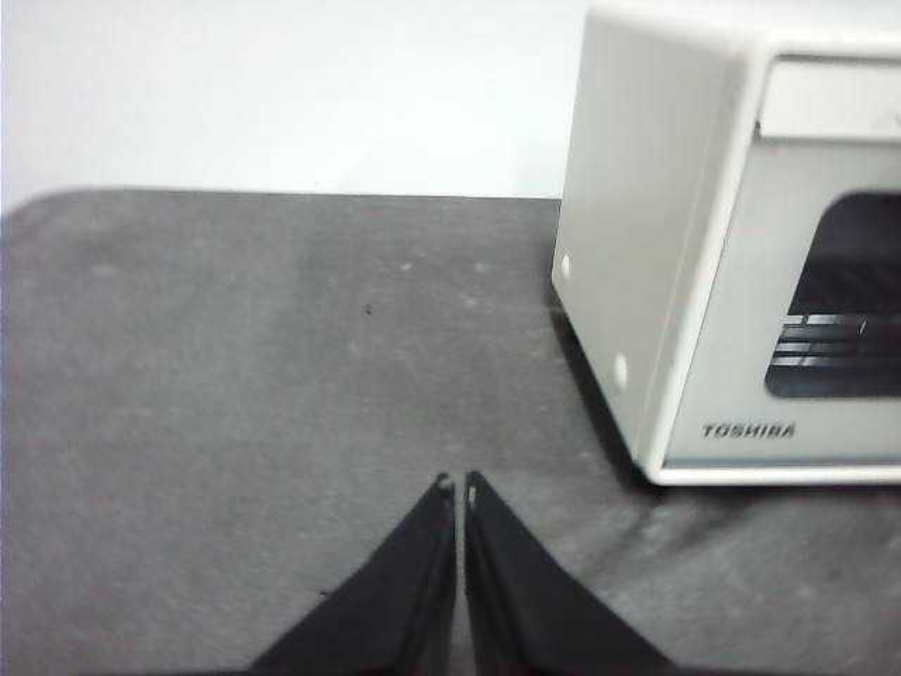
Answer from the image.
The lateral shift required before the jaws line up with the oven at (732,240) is 9.6 cm to the right.
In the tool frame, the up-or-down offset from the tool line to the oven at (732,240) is 2.4 cm up.
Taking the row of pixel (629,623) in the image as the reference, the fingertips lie above it.
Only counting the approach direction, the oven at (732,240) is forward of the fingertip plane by 12.1 cm.
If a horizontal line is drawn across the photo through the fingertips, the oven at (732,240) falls above it.
